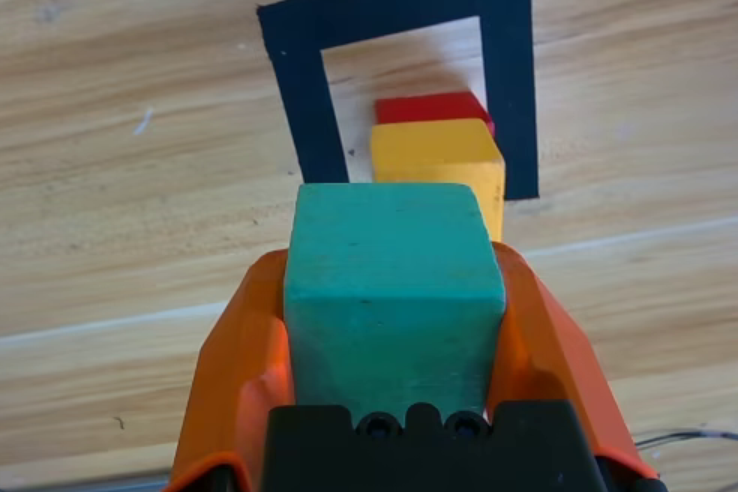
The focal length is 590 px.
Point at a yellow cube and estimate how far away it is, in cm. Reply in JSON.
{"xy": [446, 152], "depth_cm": 17.7}
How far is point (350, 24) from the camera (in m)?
0.227
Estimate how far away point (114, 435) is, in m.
0.339
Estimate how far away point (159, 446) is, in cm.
34.4
